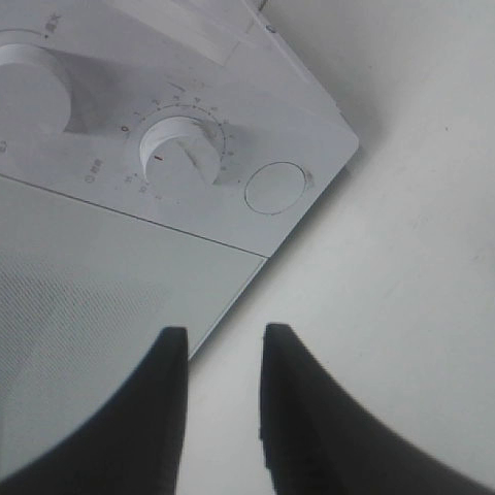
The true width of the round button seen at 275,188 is 0.034 m.
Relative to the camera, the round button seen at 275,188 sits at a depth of 0.279 m.
